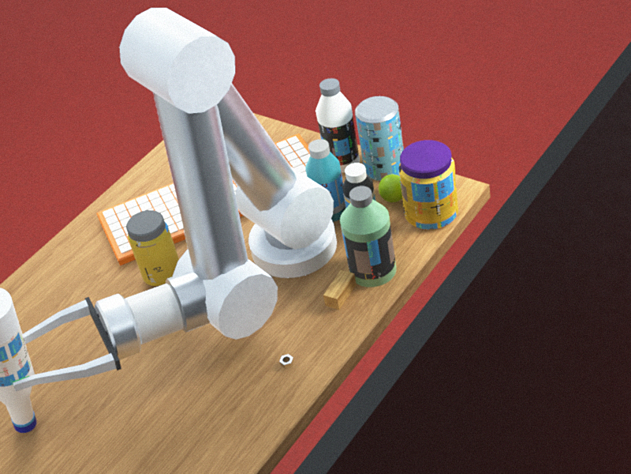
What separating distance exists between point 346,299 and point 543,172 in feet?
2.04

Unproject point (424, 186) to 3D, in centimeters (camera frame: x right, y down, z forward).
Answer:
(15.5, -7.2, 153.0)

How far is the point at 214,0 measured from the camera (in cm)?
400.5

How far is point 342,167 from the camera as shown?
1.72m

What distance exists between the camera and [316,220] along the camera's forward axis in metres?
1.53

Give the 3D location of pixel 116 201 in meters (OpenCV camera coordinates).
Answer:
(-0.326, -0.059, 1.759)

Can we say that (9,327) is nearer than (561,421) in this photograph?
No

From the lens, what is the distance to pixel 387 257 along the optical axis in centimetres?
150.0

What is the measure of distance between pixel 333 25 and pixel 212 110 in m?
2.51

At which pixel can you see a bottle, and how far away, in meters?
[367,239], 1.464 meters

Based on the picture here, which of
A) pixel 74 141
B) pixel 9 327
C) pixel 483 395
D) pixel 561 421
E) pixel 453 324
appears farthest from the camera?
pixel 74 141

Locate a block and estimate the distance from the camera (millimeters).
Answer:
(339, 289), 1500 millimeters

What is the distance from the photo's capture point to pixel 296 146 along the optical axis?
5.788 feet

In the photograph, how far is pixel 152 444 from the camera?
54.27 inches

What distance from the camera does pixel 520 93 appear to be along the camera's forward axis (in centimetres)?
329.6

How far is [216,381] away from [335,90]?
487 millimetres

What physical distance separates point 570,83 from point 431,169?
1.92 meters

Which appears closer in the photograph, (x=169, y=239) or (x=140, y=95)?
(x=169, y=239)

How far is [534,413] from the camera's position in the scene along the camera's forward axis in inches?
42.83
